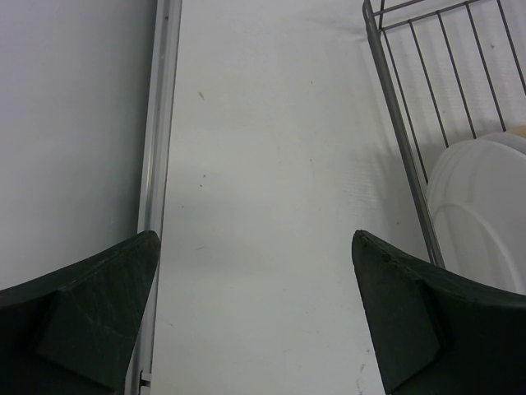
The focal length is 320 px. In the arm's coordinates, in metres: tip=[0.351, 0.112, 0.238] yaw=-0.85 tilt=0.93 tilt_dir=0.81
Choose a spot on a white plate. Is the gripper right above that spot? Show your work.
White plate: pixel (477, 188)
Going straight down, the gripper lands at: (285, 223)
Error right in the picture ≈ 0.154 m
Error up in the picture ≈ 0.028 m
Picture right, in the arm's axes = (cos(yaw), sin(yaw)) = (cos(-0.85), sin(-0.85)) = (0.660, -0.751)
Picture up, in the arm's axes = (-sin(yaw), cos(yaw)) = (0.751, 0.660)
Move = error right × picture right + error up × picture up = 0.154 × (0.660, -0.751) + 0.028 × (0.751, 0.660) = (0.123, -0.097) m
New position = tip + move = (0.351, 0.112) + (0.123, -0.097) = (0.474, 0.015) m
Length of the move = √(0.123² + (-0.097)²) = 0.157 m
Lined up (within 0.02 m)? 0.157 ≥ 0.02, so no
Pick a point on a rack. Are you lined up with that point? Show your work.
Rack: pixel (461, 51)
Going straight down, the gripper lands at: (285, 223)
Error right in the picture ≈ 0.200 m
Error up in the picture ≈ 0.192 m
Picture right, in the arm's axes = (cos(yaw), sin(yaw)) = (cos(-0.85), sin(-0.85)) = (0.660, -0.751)
Picture up, in the arm's axes = (-sin(yaw), cos(yaw)) = (0.751, 0.660)
Move = error right × picture right + error up × picture up = 0.200 × (0.660, -0.751) + 0.192 × (0.751, 0.660) = (0.276, -0.023) m
New position = tip + move = (0.351, 0.112) + (0.276, -0.023) = (0.627, 0.089) m
Length of the move = √(0.276² + (-0.023)²) = 0.277 m
Lined up (within 0.02 m)? 0.277 ≥ 0.02, so no
